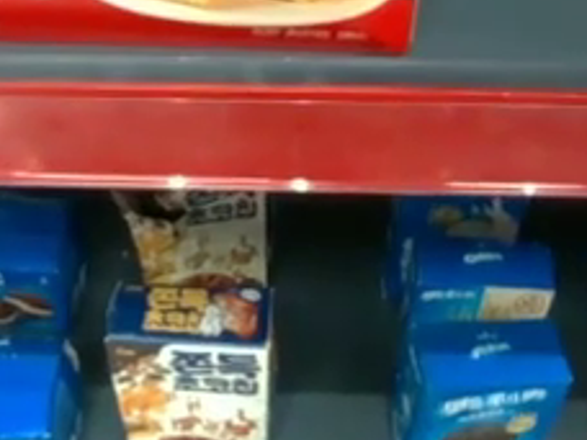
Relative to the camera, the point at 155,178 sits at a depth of 0.342 m.
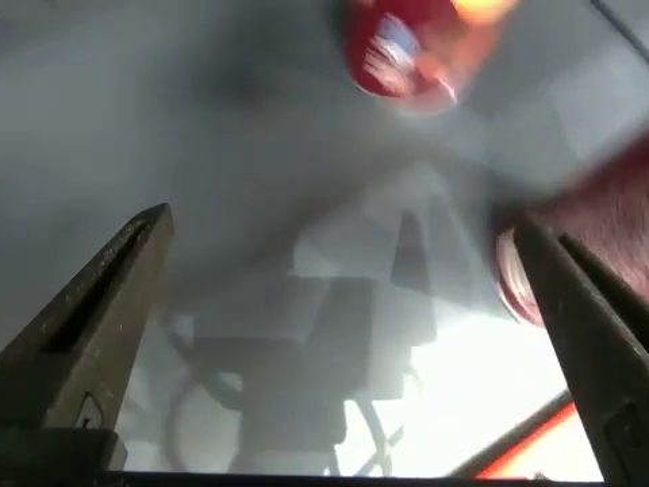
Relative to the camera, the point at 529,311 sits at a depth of 0.199 m.
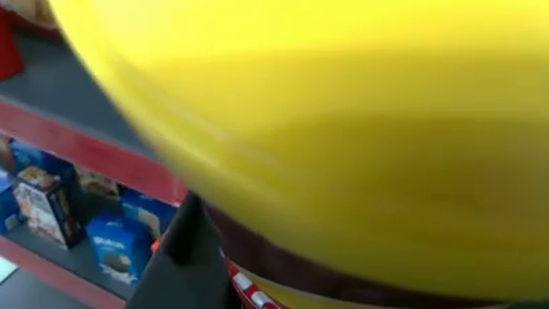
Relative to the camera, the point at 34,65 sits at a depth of 0.653 m.
